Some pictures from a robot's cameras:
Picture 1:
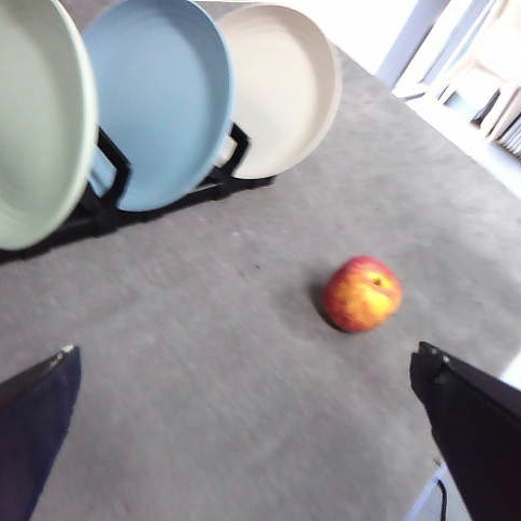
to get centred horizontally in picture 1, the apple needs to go left.
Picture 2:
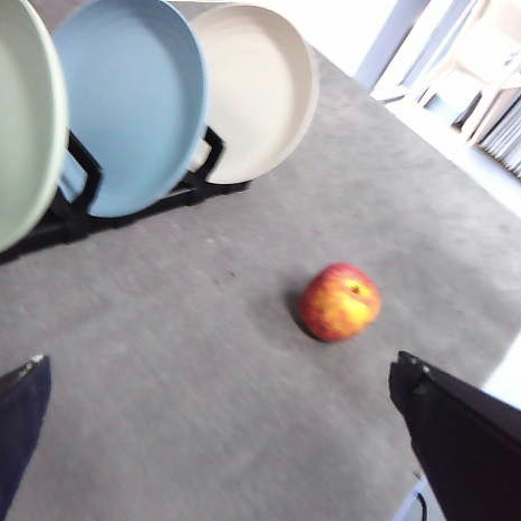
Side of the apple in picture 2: right.
